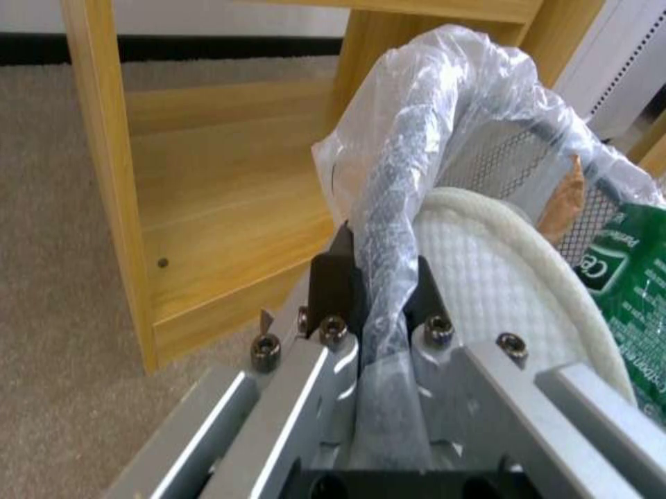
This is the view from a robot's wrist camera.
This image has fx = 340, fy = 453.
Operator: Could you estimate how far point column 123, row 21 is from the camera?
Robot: Around 775 millimeters
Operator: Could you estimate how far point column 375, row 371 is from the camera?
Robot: Around 100 millimeters
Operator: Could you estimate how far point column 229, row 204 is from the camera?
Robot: Around 540 millimeters
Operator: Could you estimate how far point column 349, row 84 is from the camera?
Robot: Around 838 millimeters
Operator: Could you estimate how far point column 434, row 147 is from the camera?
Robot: Around 142 millimeters
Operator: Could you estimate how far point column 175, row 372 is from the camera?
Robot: Around 473 millimeters
